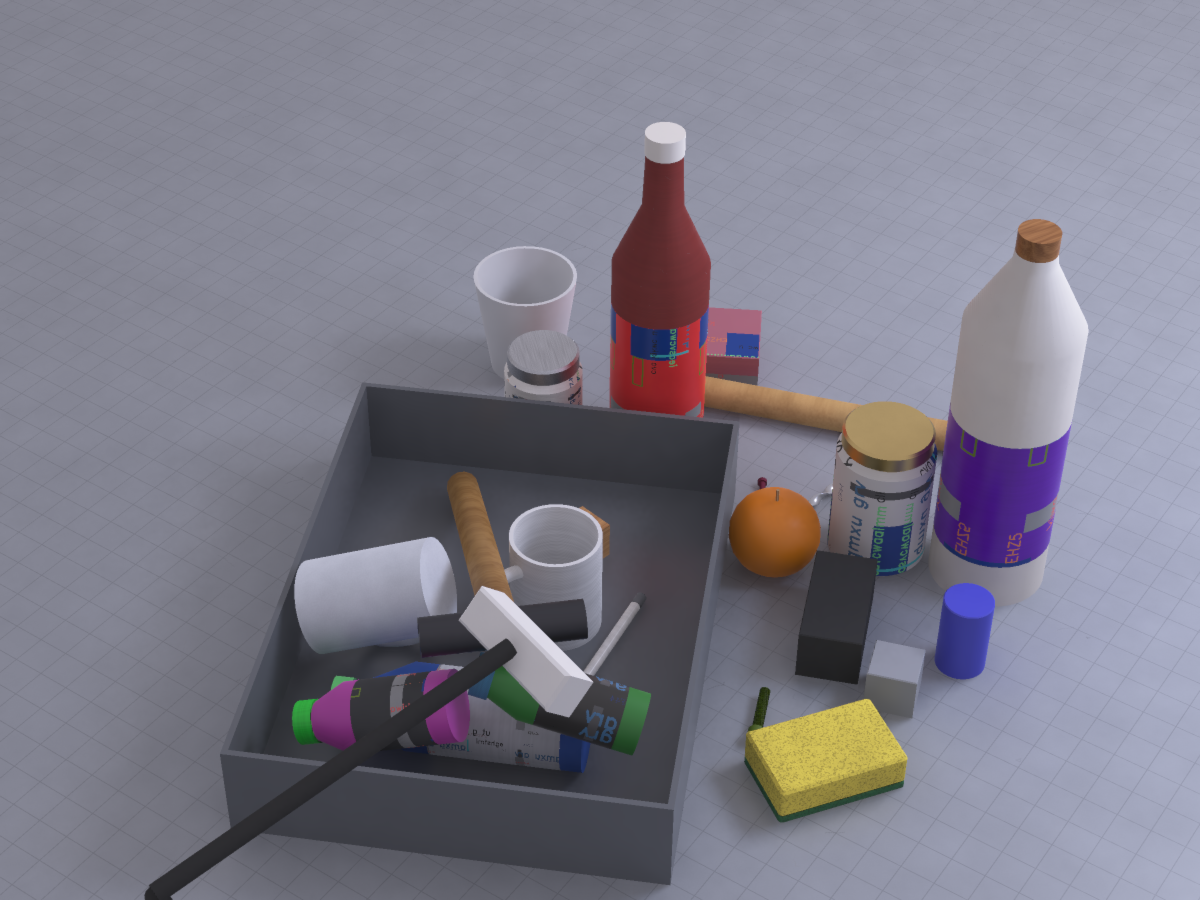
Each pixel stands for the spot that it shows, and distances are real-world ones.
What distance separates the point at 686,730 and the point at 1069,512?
0.446 m

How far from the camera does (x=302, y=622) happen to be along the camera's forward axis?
61.87 inches

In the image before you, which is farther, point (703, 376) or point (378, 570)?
point (703, 376)

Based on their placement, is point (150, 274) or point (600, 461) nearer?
point (600, 461)

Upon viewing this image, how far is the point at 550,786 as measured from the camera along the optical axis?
154.5cm

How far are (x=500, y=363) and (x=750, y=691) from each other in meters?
0.412

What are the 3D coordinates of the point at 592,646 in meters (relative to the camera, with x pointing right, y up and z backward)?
(-0.006, -0.145, -1.650)

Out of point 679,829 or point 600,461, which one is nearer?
point 679,829

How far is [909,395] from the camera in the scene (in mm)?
1887

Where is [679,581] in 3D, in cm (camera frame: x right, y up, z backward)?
(6.0, -10.0, -170.4)

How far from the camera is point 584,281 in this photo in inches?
79.10

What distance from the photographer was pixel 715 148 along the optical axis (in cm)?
218.2

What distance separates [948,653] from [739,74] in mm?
862

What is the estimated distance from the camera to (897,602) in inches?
66.65

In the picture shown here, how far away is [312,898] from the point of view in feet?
4.829

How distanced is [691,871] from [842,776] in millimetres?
122

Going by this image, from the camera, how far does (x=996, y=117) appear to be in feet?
7.318
